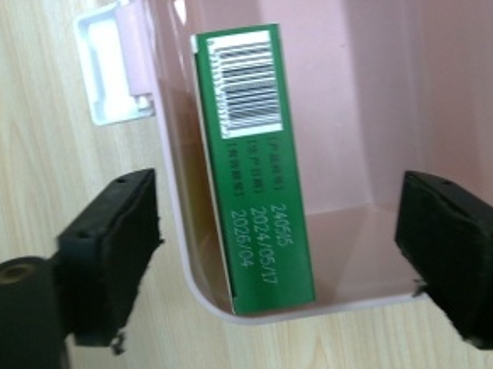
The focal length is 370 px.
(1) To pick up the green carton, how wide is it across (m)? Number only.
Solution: 0.028
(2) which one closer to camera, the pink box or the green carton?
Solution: green carton
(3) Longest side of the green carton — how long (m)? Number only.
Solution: 0.096
